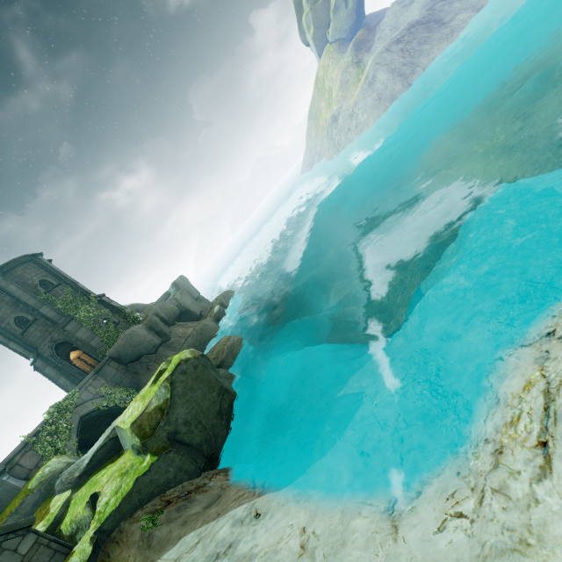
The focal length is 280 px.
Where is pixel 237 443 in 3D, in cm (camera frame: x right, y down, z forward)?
(-154, 578, 998)

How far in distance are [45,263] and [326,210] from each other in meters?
32.0

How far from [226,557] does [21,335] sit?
77.0 ft

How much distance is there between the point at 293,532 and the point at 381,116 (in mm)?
35012

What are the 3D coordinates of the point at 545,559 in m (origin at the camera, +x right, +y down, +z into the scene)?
(2.18, 2.30, 2.32)

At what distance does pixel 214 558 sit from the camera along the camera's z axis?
500 cm

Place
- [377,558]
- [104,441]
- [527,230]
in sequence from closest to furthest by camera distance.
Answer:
1. [377,558]
2. [527,230]
3. [104,441]

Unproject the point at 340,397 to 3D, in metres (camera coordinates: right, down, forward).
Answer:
(1.68, 3.29, 7.96)

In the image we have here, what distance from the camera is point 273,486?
6.19 metres

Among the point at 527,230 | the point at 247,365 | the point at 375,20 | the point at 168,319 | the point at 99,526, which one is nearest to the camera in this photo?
the point at 527,230

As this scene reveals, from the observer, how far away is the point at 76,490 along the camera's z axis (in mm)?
8945

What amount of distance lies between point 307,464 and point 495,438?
157 inches

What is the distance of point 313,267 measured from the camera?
125 feet

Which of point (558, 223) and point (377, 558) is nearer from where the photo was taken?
point (377, 558)

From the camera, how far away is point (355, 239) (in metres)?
30.0

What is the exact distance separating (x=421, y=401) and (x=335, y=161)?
39191mm

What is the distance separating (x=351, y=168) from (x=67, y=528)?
36902 millimetres

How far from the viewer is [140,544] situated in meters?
6.19

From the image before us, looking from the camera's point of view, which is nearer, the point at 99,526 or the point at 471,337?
the point at 471,337

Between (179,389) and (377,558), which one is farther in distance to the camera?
(179,389)

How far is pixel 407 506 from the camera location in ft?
12.8

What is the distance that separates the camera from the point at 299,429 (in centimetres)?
793

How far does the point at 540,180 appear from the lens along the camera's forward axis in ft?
22.2
